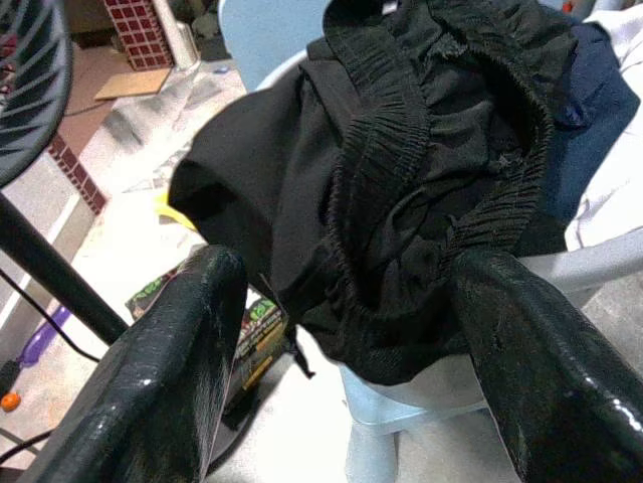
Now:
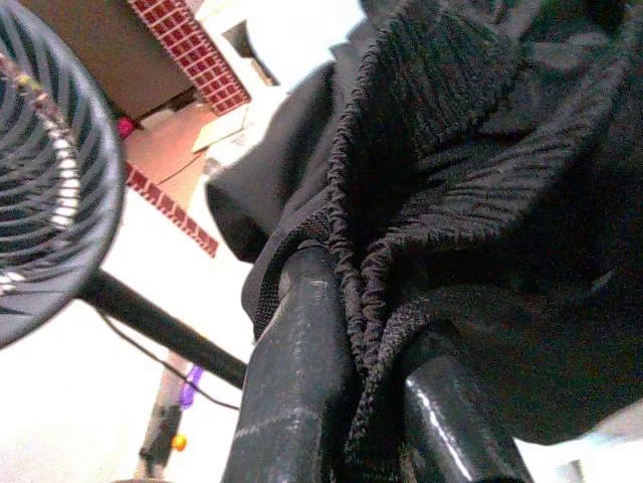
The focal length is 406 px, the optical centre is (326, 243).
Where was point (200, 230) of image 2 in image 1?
[88, 181]
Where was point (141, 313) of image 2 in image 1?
[33, 247]
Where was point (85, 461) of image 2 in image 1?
out of view
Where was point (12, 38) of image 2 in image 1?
out of view
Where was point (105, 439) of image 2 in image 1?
out of view
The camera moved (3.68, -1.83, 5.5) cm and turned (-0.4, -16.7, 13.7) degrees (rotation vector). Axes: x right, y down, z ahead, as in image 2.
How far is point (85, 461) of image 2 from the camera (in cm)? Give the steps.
In image 1: out of view, so can't triangulate
Estimated depth ≈ 71.7 cm
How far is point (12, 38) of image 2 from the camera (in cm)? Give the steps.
In image 1: out of view, so can't triangulate
Estimated depth ≈ 27.4 cm
